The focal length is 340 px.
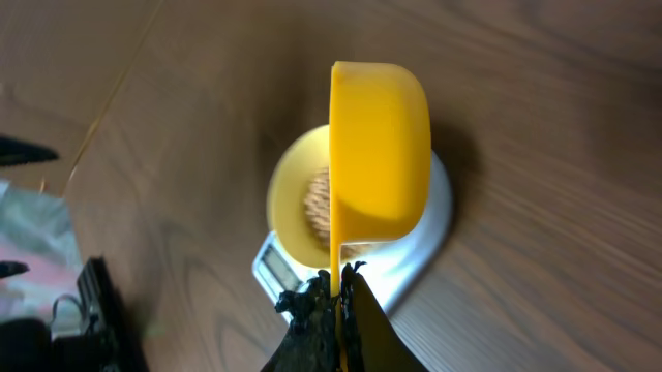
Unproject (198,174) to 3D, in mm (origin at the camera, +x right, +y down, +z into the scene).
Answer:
(-203, -16, 525)

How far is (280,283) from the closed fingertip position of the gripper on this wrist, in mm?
274

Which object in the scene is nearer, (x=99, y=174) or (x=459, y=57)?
(x=459, y=57)

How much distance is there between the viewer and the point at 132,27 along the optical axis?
2.579ft

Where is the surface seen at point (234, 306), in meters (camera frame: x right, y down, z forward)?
(-0.114, 0.149, 0.408)

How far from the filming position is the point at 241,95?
51.1 centimetres

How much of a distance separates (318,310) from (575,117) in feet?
0.891

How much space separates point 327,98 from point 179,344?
37.9cm

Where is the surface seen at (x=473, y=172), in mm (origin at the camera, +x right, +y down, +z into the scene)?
(124, -10, 287)

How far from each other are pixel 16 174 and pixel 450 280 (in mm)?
999

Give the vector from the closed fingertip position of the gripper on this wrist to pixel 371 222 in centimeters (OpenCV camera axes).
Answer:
(1.3, -2.4, 0.1)

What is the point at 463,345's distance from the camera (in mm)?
257

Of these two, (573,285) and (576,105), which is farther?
(576,105)

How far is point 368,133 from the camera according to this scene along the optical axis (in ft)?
0.305

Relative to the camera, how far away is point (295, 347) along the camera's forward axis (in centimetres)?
6.3

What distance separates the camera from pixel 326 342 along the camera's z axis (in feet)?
0.213

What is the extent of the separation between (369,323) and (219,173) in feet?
1.502

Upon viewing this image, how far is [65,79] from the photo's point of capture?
0.759 meters

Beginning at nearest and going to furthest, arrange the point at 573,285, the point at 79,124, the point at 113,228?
the point at 573,285
the point at 113,228
the point at 79,124

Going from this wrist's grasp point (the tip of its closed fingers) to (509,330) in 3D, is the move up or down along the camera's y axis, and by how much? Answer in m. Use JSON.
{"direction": "down", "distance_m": 0.072}

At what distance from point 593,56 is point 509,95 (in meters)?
0.062

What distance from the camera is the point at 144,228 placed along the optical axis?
576mm

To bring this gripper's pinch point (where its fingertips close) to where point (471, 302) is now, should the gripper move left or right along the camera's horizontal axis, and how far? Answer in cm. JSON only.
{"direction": "right", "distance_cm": 11.3}

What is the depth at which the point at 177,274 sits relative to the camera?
1.605 feet

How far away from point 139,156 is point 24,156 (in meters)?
0.392

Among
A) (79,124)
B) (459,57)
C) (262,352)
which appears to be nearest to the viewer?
(459,57)

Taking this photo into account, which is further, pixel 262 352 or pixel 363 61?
pixel 363 61
